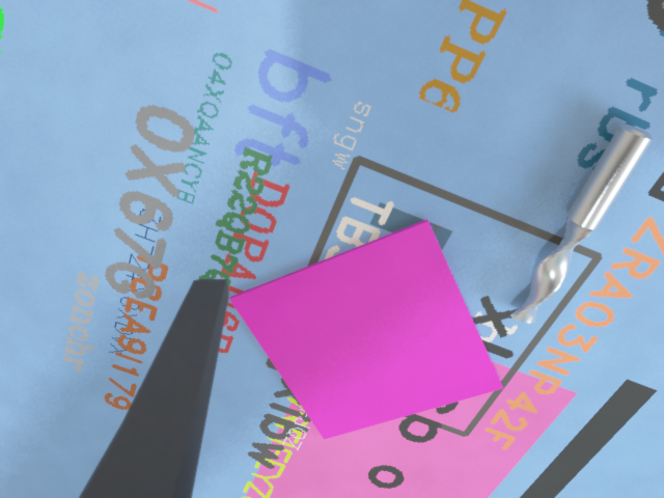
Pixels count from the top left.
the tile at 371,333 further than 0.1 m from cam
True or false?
True
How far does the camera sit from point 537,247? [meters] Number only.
0.202
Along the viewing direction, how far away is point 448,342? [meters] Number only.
0.225
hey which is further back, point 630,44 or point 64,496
point 64,496
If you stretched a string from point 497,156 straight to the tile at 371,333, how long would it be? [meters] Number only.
0.090
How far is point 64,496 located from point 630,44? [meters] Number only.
0.354
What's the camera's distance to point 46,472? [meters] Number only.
0.295
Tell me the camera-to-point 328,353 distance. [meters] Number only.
0.234
